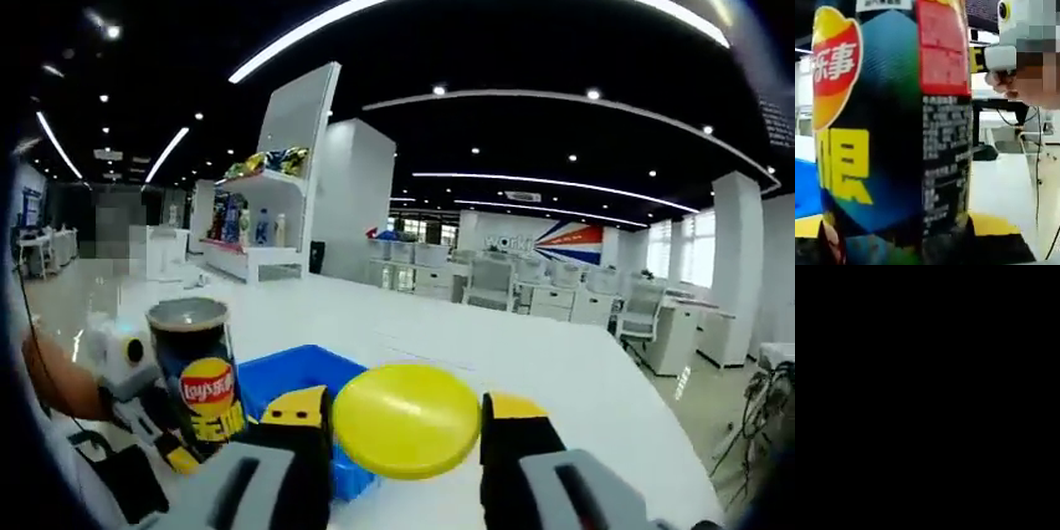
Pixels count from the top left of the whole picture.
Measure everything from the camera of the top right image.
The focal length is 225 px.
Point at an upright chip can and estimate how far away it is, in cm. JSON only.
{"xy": [894, 139], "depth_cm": 6.7}
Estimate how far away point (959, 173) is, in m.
0.077
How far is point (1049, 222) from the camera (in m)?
1.228
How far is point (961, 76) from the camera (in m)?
0.077
